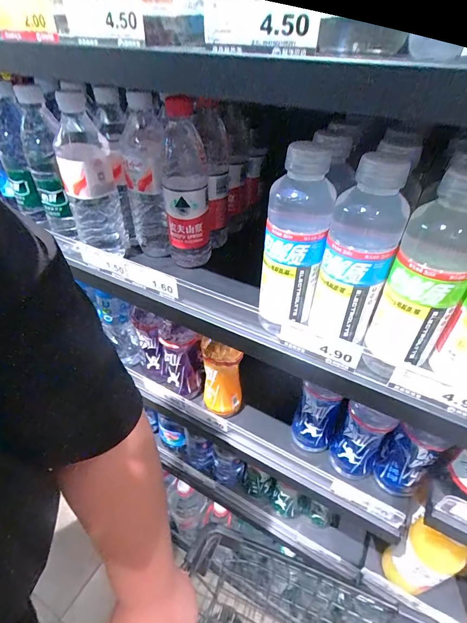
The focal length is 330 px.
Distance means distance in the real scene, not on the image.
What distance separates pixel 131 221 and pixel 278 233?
296 millimetres

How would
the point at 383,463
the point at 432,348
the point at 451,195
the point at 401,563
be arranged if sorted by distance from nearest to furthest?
1. the point at 451,195
2. the point at 432,348
3. the point at 383,463
4. the point at 401,563

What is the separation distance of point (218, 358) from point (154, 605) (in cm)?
31.6

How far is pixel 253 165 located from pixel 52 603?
4.530 feet

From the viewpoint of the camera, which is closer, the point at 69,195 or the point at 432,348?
the point at 432,348

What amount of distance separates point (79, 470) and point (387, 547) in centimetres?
66.8

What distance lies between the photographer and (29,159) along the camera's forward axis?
476mm

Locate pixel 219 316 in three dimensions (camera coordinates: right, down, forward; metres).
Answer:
(-0.019, 0.007, 0.446)

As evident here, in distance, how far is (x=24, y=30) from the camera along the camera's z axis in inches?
13.57

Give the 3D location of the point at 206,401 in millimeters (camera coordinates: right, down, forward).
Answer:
(-50, 166, 616)

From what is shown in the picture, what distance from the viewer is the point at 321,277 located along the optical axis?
13.51 inches

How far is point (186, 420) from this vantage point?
0.64 metres

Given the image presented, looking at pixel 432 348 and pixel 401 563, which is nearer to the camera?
pixel 432 348

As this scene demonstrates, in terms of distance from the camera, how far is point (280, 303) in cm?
38.1

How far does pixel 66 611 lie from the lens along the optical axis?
1029 mm

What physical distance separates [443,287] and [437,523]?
0.34m

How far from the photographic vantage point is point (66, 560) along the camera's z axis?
1.11 metres

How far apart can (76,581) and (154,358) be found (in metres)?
0.95

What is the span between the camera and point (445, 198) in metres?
0.26

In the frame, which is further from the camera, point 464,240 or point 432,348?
point 432,348

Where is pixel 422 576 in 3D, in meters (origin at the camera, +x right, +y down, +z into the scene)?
(0.316, 0.442, 0.559)

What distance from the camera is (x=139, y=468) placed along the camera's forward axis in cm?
34.8

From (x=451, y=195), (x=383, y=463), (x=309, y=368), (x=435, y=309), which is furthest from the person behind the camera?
(x=383, y=463)
